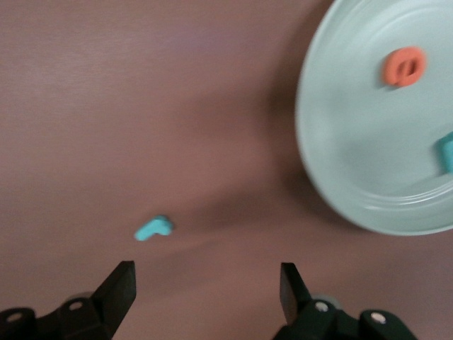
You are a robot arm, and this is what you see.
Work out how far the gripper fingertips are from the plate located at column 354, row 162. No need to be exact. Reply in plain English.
About 13 cm straight-line.

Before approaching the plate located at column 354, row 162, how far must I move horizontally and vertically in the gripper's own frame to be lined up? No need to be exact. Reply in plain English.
You'd move 11 cm to the right and 6 cm up.

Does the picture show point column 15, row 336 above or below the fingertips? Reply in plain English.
In the picture, point column 15, row 336 is below the fingertips.

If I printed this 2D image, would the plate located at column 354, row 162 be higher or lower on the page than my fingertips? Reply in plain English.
The plate located at column 354, row 162 is higher in the 2D image.

